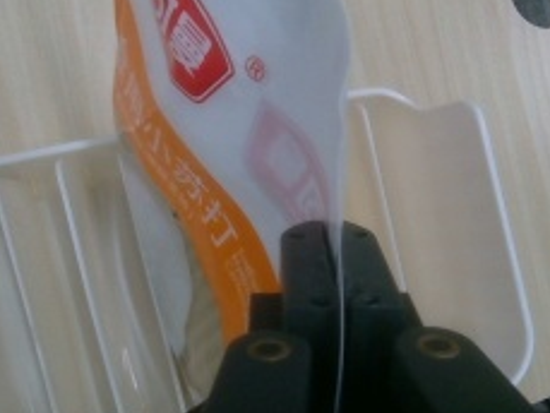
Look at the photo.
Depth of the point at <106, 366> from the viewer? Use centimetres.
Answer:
I'd estimate 26 cm.
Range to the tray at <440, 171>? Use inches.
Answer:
Its depth is about 10 in.
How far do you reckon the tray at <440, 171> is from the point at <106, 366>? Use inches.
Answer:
Approximately 8 in.
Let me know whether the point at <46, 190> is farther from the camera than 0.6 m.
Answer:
No
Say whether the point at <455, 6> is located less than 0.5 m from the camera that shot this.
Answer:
Yes
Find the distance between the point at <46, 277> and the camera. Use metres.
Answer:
It's about 0.26 m away.
